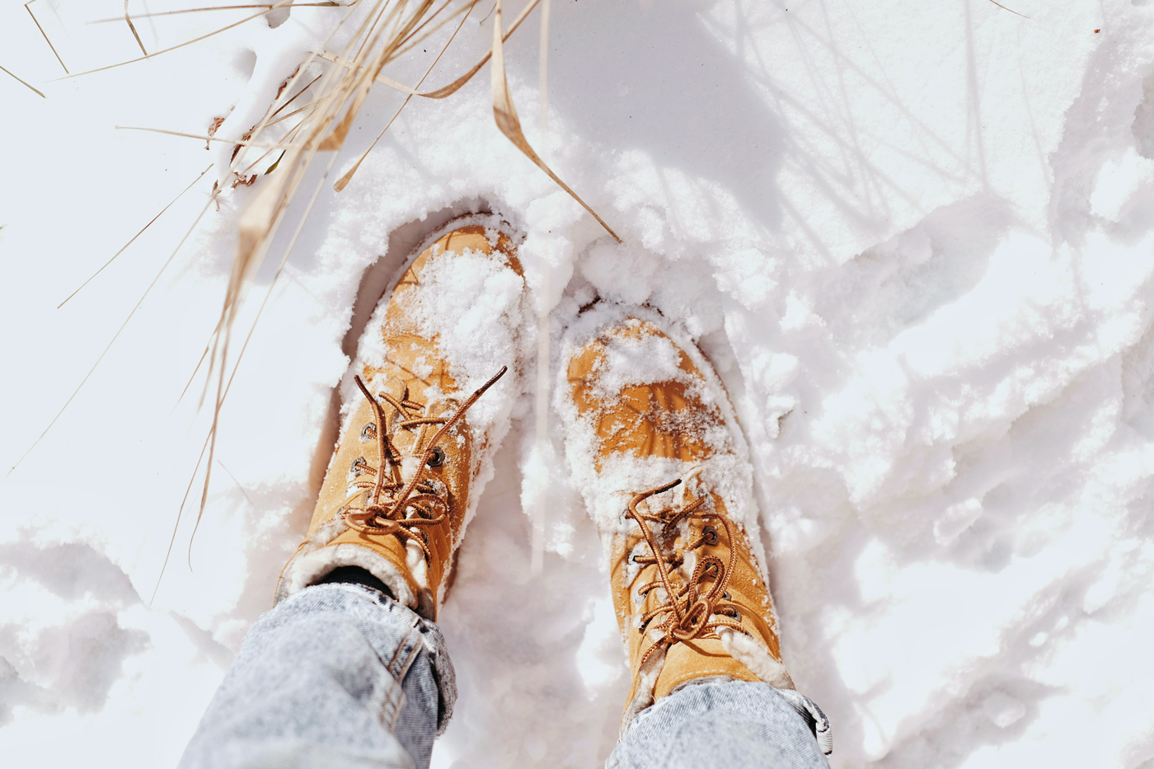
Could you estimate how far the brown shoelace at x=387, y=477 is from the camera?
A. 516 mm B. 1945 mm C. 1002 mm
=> A.
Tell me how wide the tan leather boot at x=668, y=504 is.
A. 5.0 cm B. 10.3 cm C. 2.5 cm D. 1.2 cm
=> B.
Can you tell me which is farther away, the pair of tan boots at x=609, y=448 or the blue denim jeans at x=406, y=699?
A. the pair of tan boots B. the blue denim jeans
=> A.
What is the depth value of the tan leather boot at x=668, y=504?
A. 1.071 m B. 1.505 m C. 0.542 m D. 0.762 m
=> C.
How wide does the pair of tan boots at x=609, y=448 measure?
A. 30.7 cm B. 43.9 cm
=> A.
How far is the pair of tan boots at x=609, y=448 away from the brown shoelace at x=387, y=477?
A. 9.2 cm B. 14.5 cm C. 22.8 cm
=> B.
